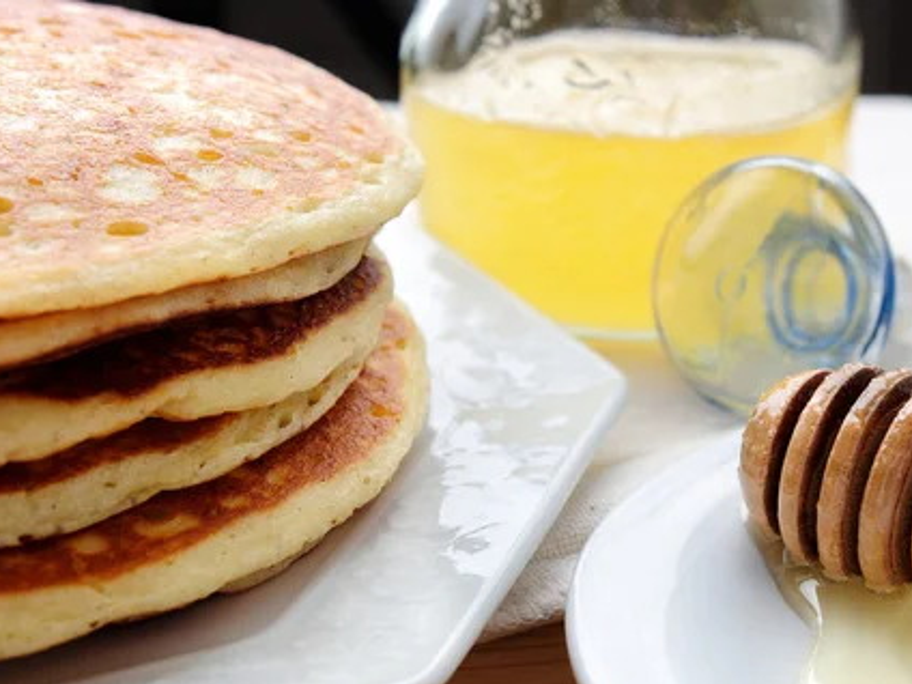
deeper of the amber liquid located at (607,153) and the honey dipper grooved head located at (872,474): The amber liquid
the drizzling honey located at (895,672) distance from viewpoint: 13.8 inches
spatial distance the drizzling honey located at (895,672) to the honey dipper grooved head located at (872,474): 1.2 inches
the amber liquid located at (607,153) actual length: 3.9 inches
